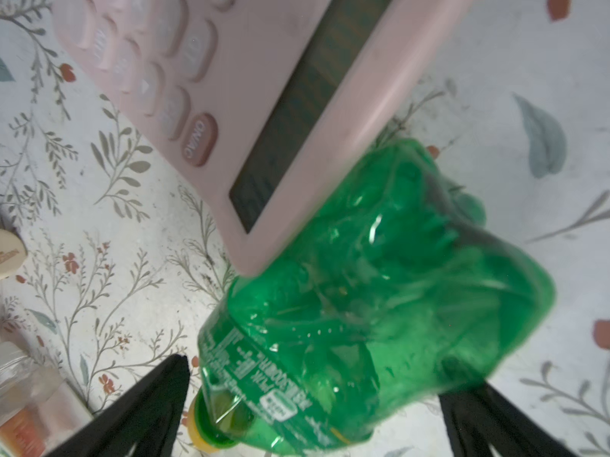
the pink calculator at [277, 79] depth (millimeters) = 69
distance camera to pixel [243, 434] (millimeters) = 113
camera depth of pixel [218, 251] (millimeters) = 132
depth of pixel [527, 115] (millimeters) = 78
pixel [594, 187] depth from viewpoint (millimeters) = 77
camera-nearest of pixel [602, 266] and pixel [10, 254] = pixel [602, 266]
